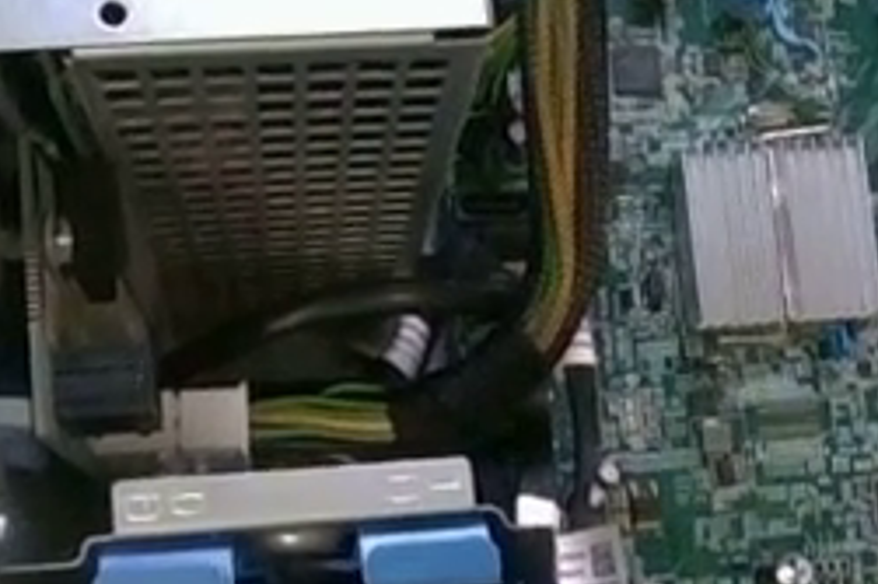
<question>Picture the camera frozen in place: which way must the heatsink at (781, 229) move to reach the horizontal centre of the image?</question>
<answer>Left.</answer>
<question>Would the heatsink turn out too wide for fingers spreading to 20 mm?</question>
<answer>Yep.</answer>
